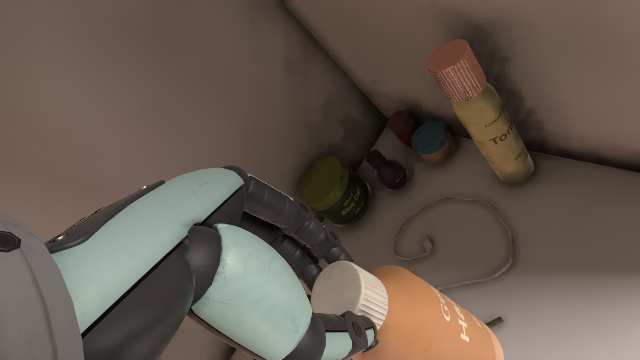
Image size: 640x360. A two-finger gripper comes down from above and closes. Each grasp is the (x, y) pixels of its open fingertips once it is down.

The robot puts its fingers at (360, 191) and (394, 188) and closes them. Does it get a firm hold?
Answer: No

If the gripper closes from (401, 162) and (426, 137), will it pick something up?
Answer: No

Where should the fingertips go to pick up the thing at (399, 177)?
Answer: [[373, 180], [396, 156]]

